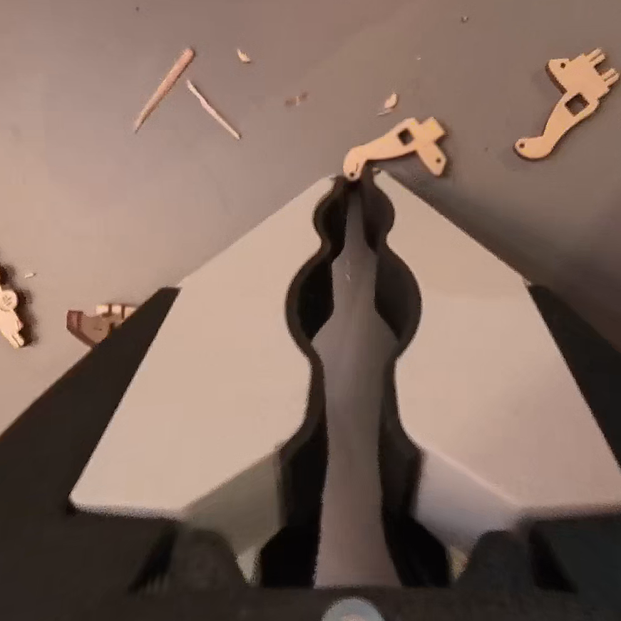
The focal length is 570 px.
Let me know how far beyond point (x=460, y=57) point (x=8, y=391) sits along the viewing direction. Report lengths in cm. Leave out the unit.
Answer: 3.3
Does the gap between the lens and point (x=110, y=425) exceed 3.1 centimetres? Yes or no?
Answer: Yes.
Point (x=42, y=219) is how far from the camera (cm)? Leave out the unit.
Answer: 16.7
So how much further back is point (x=220, y=61) than point (x=75, y=472), then (cm)? Leave out the unit.
Answer: 8.1
Estimate the camera's range to point (x=577, y=408). Report lengths in cm. Leave out the unit.
Answer: 7.4
